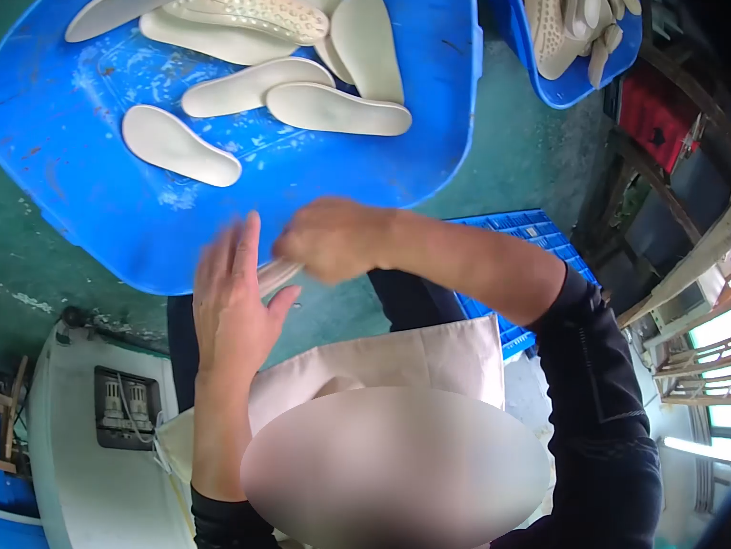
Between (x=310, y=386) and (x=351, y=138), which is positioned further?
(x=351, y=138)

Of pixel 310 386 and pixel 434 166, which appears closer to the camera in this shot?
pixel 310 386

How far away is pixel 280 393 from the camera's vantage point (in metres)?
0.354

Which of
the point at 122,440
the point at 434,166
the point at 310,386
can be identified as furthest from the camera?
the point at 122,440

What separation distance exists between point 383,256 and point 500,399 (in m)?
0.279

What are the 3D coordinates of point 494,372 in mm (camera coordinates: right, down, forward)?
(183, 133, 364)

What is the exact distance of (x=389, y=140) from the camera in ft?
1.548

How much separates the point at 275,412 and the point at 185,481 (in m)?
0.165

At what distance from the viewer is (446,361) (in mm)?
362

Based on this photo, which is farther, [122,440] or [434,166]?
[122,440]

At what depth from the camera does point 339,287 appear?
936 mm

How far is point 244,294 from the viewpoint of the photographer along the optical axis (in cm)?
24.4

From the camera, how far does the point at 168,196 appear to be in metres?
0.429

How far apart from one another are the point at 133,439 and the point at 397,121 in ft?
3.376

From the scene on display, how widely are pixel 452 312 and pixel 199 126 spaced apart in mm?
491

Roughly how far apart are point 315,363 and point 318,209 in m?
0.215

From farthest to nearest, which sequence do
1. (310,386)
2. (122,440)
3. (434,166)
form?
(122,440), (434,166), (310,386)

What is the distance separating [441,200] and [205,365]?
2.414 ft

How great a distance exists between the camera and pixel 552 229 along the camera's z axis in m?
0.978

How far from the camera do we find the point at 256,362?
0.835 feet

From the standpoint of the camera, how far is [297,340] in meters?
1.081

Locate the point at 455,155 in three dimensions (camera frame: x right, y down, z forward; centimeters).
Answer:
(15.3, -19.4, 44.0)

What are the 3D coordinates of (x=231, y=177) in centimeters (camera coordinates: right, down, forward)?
(-22.8, -17.0, 44.9)
